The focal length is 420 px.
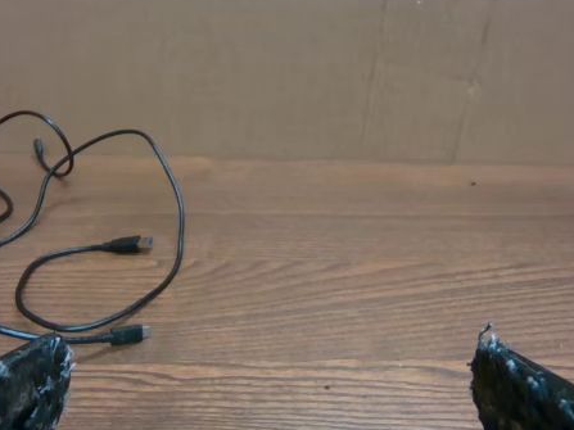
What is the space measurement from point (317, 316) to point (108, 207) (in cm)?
28.2

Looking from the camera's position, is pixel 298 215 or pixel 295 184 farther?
pixel 295 184

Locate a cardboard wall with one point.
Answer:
(380, 58)

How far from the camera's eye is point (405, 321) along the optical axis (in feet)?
1.130

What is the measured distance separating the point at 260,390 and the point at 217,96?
1.369 feet

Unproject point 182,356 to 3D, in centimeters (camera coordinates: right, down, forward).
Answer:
(-7.6, 10.3, 30.2)

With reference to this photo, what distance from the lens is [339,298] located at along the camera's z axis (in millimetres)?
365

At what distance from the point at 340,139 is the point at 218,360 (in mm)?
405

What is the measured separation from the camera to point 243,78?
568 mm

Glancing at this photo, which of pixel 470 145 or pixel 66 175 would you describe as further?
pixel 470 145

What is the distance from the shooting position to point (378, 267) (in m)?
0.406

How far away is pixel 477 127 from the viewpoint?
0.622 meters

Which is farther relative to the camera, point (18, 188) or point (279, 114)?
point (279, 114)

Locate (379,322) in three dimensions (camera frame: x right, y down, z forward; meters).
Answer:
(0.075, 0.088, 0.341)

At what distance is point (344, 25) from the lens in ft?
1.785

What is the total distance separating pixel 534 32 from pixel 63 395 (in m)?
0.672

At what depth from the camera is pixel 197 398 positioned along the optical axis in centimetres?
27.3

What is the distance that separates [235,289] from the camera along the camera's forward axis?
0.367 m
